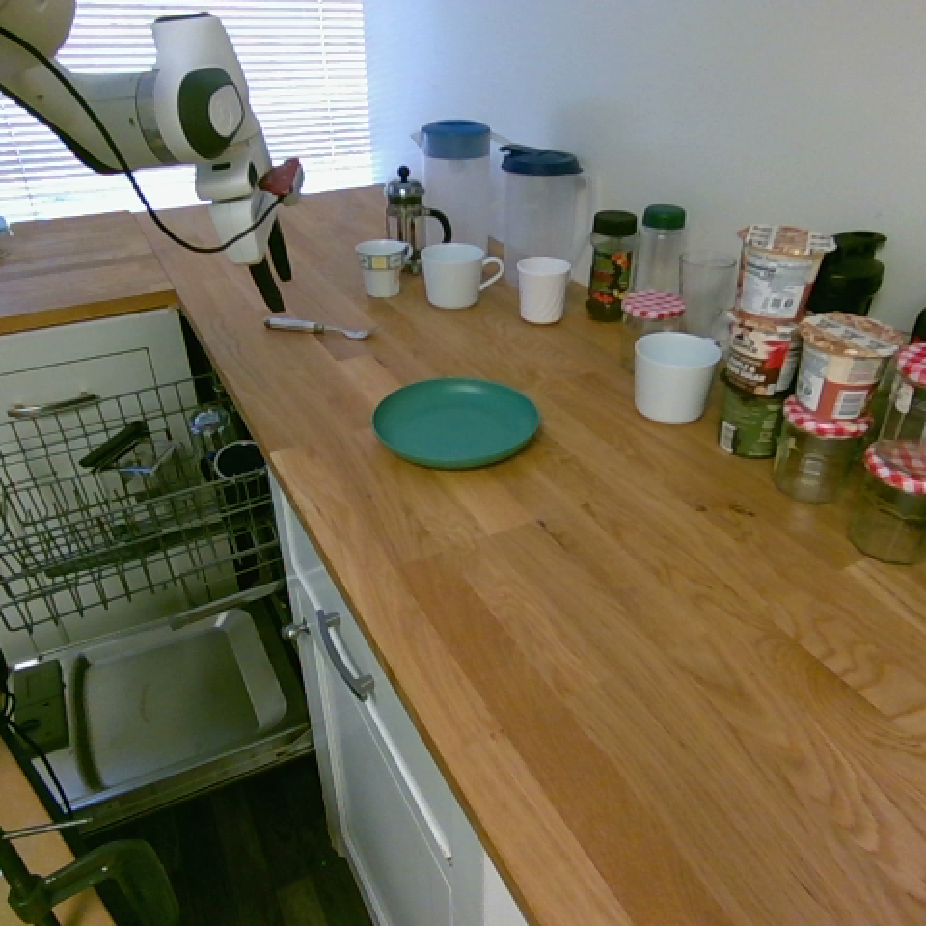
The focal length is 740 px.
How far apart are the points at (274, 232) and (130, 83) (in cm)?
28.2
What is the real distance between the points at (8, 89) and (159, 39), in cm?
16.9
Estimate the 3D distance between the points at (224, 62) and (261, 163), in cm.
11.0
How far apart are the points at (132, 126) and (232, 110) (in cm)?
10.4
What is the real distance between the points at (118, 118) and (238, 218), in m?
0.15
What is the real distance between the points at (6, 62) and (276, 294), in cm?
40.5
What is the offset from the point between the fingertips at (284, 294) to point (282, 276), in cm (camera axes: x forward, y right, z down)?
2.5, -0.9, -3.1
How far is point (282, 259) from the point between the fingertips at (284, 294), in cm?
5.1
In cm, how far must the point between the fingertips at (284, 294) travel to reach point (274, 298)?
5.7
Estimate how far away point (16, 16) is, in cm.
54.8
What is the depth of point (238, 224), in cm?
86.6
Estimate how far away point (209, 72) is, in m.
0.77
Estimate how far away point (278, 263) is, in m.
1.05
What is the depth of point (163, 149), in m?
0.77
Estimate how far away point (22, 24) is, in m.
0.56
